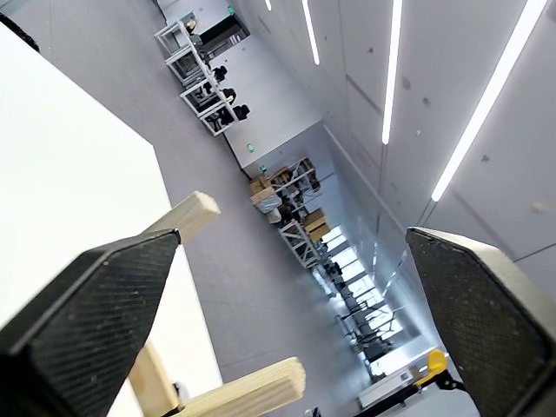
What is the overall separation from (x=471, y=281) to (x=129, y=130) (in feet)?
2.923

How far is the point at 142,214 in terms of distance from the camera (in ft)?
1.903

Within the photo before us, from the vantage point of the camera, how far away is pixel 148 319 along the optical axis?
0.263ft

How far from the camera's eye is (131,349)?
0.073m

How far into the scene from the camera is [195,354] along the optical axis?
481 millimetres

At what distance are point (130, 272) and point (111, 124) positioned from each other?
783 mm

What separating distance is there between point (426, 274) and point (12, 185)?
1.588ft

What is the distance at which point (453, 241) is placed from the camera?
0.239 ft

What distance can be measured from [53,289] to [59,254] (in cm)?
39.4

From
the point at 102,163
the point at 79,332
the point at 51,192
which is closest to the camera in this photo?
the point at 79,332

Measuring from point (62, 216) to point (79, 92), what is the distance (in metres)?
0.410

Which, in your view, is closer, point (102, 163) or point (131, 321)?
point (131, 321)

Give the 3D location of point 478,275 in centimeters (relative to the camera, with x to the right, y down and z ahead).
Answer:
(4.4, 1.3, 6.2)

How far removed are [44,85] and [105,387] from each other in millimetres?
704

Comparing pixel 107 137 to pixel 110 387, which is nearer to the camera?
pixel 110 387

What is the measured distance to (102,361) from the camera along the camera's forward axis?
61 millimetres

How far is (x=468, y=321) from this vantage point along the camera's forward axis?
6.7 centimetres

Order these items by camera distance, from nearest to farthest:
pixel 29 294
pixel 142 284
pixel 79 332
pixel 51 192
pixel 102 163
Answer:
1. pixel 79 332
2. pixel 142 284
3. pixel 29 294
4. pixel 51 192
5. pixel 102 163

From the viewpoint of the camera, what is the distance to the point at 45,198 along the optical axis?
0.379 m

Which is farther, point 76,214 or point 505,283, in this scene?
point 76,214

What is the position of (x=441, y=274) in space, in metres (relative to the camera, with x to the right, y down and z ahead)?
(0.045, 0.016, 0.078)

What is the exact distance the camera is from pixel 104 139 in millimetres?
611

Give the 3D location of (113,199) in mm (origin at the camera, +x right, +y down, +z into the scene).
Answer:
(-347, -43, 520)
